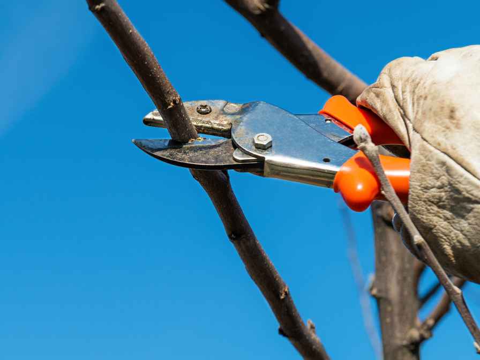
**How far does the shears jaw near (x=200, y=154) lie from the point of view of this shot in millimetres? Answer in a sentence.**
The distance from the camera to the shears jaw near (x=200, y=154) comes out to 556 mm.

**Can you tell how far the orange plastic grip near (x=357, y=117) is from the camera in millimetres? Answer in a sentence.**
Judging by eye, the orange plastic grip near (x=357, y=117) is 589 mm from the camera.

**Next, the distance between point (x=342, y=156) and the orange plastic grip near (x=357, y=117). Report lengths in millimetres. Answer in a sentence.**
A straight line from point (x=342, y=156) to the orange plastic grip near (x=357, y=117) would be 53 mm long.

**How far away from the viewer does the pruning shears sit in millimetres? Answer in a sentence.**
The pruning shears lie at roughly 556 mm from the camera.

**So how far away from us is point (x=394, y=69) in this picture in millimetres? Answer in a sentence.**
From the lens, point (x=394, y=69) is about 556 mm away.

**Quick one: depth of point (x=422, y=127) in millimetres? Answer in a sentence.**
The distance from the camera to point (x=422, y=127) is 513 mm.

